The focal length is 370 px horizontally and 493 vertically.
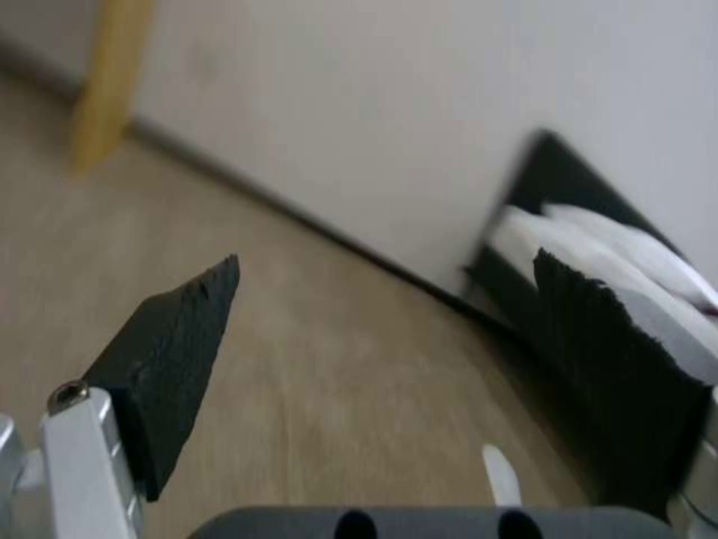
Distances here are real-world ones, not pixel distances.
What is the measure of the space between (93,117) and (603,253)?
1752 mm

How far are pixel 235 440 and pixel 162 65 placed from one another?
1.200 metres

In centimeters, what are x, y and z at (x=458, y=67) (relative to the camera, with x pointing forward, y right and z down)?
(161.3, 44.5, -67.4)

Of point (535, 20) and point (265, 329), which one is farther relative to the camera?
point (535, 20)

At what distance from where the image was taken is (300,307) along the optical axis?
44.43 inches

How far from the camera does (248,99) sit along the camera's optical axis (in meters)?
1.474

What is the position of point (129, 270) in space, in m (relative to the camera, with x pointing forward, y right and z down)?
(0.827, -0.527, 0.003)

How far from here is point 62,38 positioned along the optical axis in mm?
1286

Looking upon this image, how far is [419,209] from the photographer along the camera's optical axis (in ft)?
5.932

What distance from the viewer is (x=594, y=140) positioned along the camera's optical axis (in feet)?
6.145

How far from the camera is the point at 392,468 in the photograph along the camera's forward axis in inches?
32.72

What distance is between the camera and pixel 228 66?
55.84 inches

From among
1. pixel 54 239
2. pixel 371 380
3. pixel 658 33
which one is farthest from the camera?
pixel 658 33

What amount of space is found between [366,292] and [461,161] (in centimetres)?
71.0

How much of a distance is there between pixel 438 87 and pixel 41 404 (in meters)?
1.569

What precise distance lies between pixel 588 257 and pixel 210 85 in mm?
1576

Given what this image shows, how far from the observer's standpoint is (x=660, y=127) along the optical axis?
192.0 cm

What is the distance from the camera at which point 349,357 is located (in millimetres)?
1079

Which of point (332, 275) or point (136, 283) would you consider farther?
point (332, 275)

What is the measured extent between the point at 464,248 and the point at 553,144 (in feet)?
1.880

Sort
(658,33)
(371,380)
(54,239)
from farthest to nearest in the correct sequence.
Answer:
(658,33)
(371,380)
(54,239)

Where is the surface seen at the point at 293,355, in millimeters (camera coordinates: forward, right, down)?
(937, -170, 167)

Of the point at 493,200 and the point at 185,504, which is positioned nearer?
the point at 185,504
